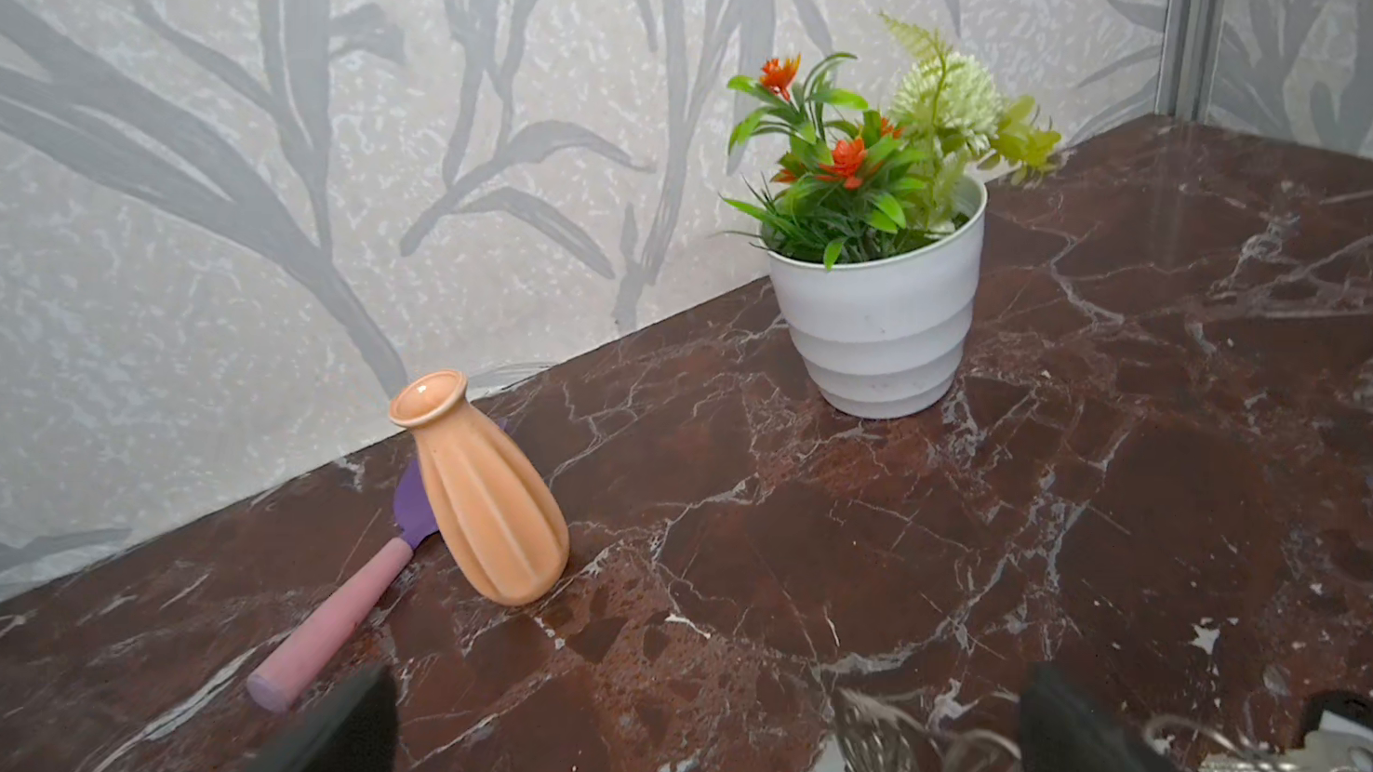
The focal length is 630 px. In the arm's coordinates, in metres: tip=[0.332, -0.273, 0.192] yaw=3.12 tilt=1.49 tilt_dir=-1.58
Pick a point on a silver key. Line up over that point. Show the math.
Silver key: at (1343, 765)
Spot straight below the gripper: below the picture
Gap right in the picture ≈ 0.181 m
Gap up in the picture ≈ 0.054 m
Picture right, in the arm's axes = (cos(yaw), sin(yaw)) = (cos(3.12), sin(3.12)) = (-1.000, 0.022)
Picture up, in the arm's axes = (-sin(yaw), cos(yaw)) = (-0.022, -1.000)
Move = gap right × picture right + gap up × picture up = 0.181 × (-1.000, 0.022) + 0.054 × (-0.022, -1.000) = (-0.182, -0.050) m
Goal = tip + move = (0.332, -0.273) + (-0.182, -0.050) = (0.150, -0.323) m
Distance to move = √((-0.182)² + (-0.050)²) = 0.189 m
Lined up before the move (within 0.02 m)? 0.189 ≥ 0.02, so no
